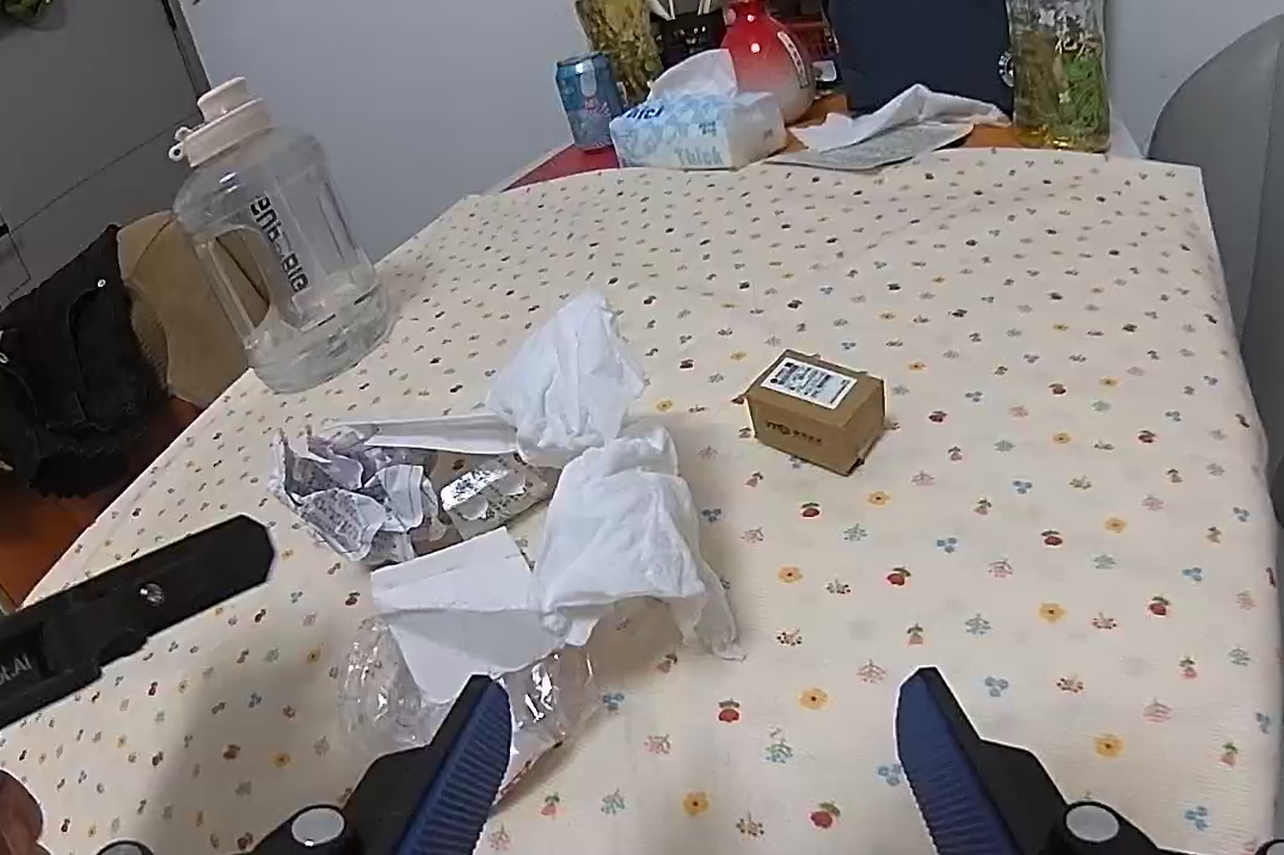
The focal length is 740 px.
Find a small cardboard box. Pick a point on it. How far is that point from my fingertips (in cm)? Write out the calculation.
Where the fingertips would meet: at (706, 693), depth ≈ 12.9 cm
Small cardboard box: at (822, 412), depth ≈ 26.9 cm
Ahead = object depth − fingertip depth = 26.9 − 12.9 = 14.0 cm
Right of the fingertips ≈ 4.4 cm
Down from the fingertips ≈ -6.6 cm
Distance = √(ahead² + right² + down²) = √(14.0² + 4.4² + (-6.6)²) = 16.1 cm
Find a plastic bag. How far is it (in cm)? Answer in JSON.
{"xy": [385, 708], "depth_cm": 22.0}
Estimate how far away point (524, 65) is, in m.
1.066
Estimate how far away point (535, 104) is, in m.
1.114
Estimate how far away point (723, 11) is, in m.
0.783
